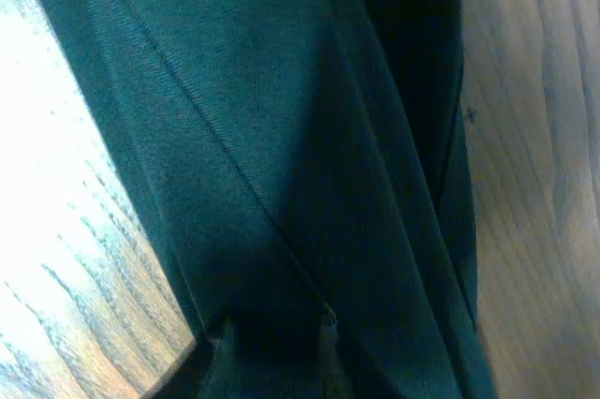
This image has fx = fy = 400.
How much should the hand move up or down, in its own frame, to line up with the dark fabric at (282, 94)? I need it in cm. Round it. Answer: up by 5
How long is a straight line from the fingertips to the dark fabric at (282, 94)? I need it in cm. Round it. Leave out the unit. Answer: 7
